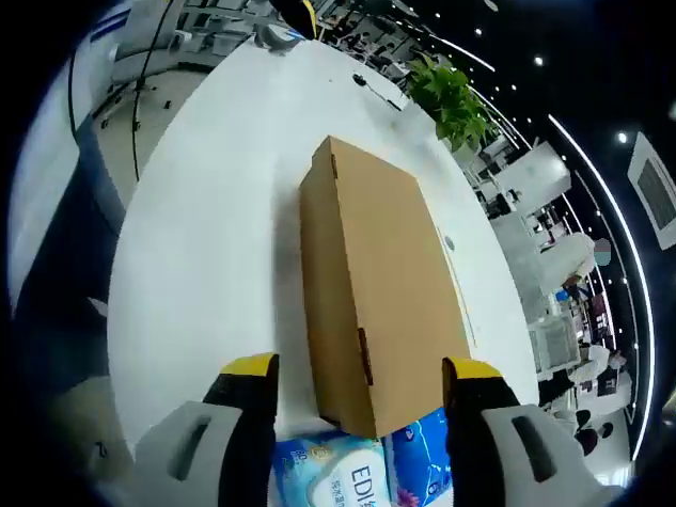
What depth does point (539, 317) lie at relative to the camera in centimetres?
127.8

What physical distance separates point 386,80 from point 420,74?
3.655 feet

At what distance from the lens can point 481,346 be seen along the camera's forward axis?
0.389 metres

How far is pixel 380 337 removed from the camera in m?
0.153

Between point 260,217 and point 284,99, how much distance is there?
0.340m

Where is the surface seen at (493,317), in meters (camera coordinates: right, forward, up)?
(0.420, 0.485, -0.174)

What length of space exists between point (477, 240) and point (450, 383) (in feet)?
2.335

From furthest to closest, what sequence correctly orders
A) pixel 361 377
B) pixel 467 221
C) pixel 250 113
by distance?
pixel 467 221 > pixel 250 113 > pixel 361 377

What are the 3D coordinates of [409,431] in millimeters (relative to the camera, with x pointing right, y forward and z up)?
(67, 161, -176)

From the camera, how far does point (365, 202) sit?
0.217 metres

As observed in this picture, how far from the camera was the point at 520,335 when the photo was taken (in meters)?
0.579

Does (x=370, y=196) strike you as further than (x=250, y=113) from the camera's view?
No

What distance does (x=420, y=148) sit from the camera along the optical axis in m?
0.747

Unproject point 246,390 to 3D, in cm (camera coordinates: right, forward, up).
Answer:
(-3.8, 7.2, -5.4)

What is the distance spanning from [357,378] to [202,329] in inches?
5.46

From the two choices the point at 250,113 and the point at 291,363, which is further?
the point at 250,113

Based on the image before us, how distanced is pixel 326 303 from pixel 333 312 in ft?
0.049

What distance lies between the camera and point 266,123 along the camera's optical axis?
0.337 meters

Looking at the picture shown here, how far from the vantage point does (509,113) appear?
4.089 meters

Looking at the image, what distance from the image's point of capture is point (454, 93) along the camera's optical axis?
1.692ft

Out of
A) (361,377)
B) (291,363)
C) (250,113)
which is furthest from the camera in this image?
(250,113)

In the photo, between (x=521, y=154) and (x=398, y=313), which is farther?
(x=521, y=154)

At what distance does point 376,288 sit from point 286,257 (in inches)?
4.64
